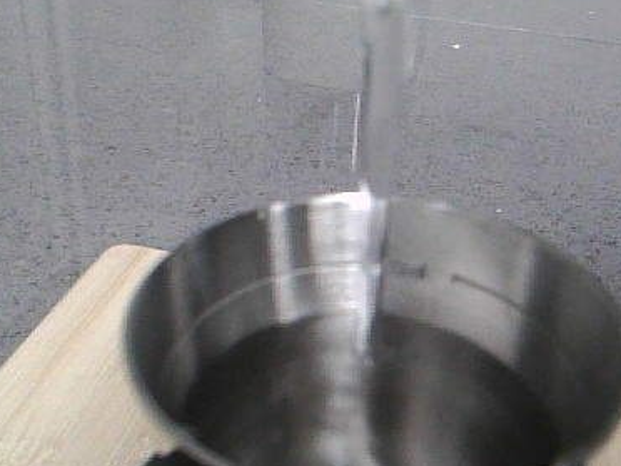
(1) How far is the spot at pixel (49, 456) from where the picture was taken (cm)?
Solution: About 25.2 cm.
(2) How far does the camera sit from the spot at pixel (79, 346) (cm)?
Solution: About 29.5 cm.
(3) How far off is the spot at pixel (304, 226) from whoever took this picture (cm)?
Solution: About 9.6 cm.
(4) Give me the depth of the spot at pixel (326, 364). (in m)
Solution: About 0.101 m.
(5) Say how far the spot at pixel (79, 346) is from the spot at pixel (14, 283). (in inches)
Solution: About 3.0 in.
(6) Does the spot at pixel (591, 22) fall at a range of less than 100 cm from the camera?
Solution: Yes.
